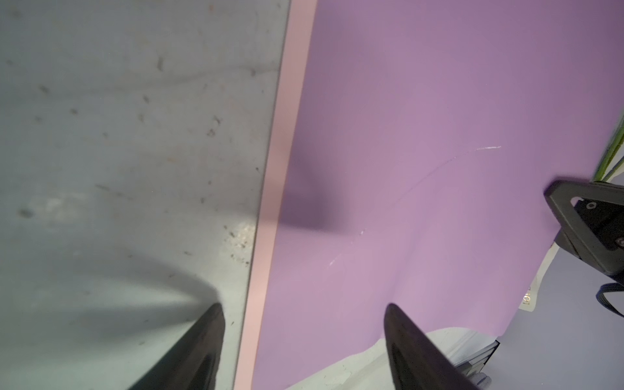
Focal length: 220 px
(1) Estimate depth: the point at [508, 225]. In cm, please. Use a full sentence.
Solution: The point at [508, 225] is at a depth of 19.6 centimetres.
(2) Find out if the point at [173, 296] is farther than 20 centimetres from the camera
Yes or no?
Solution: No.
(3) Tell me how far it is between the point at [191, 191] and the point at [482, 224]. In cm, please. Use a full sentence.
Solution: Measured point to point, the point at [191, 191] and the point at [482, 224] are 21.2 centimetres apart.
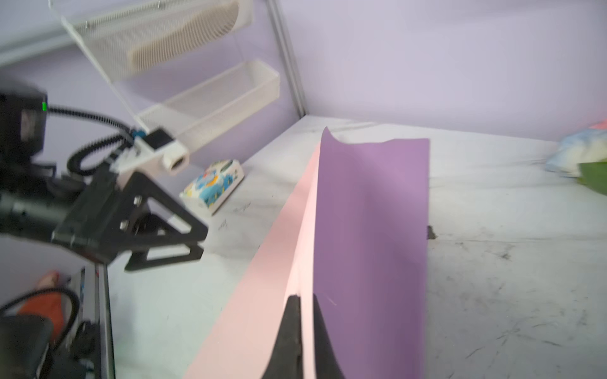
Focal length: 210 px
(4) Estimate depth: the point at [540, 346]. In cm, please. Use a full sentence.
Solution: The point at [540, 346] is at a depth of 20.0 centimetres.
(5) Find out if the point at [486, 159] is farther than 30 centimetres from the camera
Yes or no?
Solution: Yes.
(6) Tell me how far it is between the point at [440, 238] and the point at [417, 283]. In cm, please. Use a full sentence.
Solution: Measured point to point, the point at [440, 238] and the point at [417, 283] are 7.4 centimetres apart.
